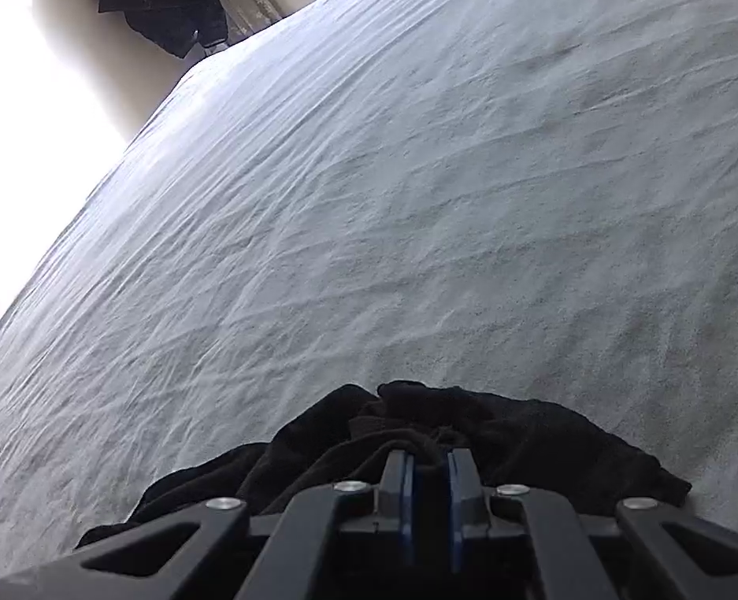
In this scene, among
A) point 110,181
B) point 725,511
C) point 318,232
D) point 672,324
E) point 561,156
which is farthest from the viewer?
point 110,181

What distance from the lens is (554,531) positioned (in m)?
0.075

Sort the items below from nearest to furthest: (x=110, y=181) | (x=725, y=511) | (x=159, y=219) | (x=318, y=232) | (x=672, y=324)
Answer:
(x=725, y=511) < (x=672, y=324) < (x=318, y=232) < (x=159, y=219) < (x=110, y=181)

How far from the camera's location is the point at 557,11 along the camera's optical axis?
49.4cm

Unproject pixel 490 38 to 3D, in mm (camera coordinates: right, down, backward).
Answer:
(115, -260, -533)

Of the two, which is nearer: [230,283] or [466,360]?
[466,360]

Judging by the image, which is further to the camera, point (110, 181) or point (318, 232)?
point (110, 181)

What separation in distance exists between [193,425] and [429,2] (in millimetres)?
689

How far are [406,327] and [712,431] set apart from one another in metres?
0.172

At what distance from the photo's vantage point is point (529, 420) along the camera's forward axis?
175mm

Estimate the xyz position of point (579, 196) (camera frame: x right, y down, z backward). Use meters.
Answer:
(0.112, -0.057, -0.298)

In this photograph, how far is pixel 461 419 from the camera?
0.188 metres

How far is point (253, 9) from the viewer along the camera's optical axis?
2531 millimetres

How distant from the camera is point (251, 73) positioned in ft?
3.938

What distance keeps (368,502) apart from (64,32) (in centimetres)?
264.3

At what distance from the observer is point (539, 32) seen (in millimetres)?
478

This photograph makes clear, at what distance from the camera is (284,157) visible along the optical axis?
63.5 cm

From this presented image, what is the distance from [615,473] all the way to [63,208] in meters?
2.250

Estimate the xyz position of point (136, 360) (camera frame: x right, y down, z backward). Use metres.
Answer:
(-0.215, 0.054, -0.509)

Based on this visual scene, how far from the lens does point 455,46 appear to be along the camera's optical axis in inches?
22.84

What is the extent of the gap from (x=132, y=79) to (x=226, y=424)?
95.53 inches

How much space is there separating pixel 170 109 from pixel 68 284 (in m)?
0.835

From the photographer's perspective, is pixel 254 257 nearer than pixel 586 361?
No
